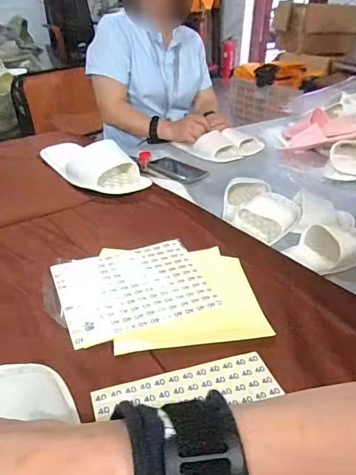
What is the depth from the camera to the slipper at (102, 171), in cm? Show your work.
Edge pixels: (40, 152), (151, 184)
Actual span across the line of sight ≈ 21.6 cm
Span in pixels = √((151 - 40)² + (184 - 152)²) = 116 px
Focal length ≈ 410 px
Distance = focal length · actual span / span in pixels = 410 · 21.6 / 116 = 76.3 cm
